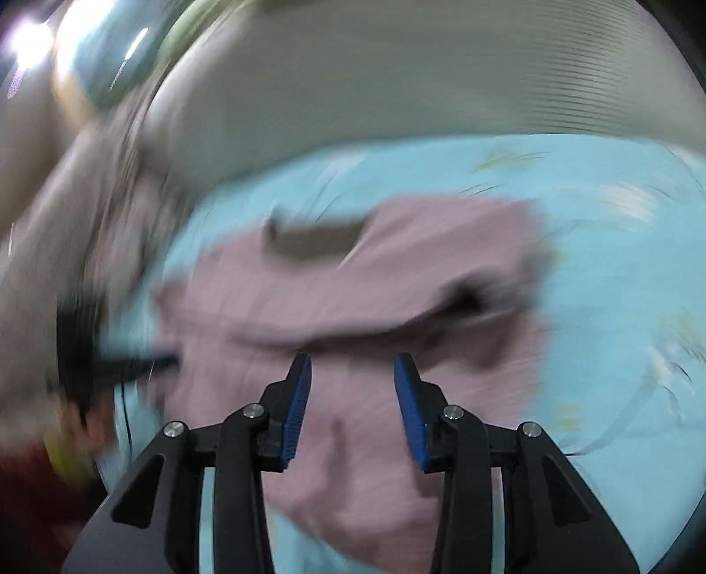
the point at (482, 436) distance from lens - 6.3 cm
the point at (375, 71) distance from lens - 27.8 cm
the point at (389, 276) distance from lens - 22.8 cm
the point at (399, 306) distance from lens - 20.3 cm
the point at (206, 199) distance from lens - 59.7 cm
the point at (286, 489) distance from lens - 15.3 cm
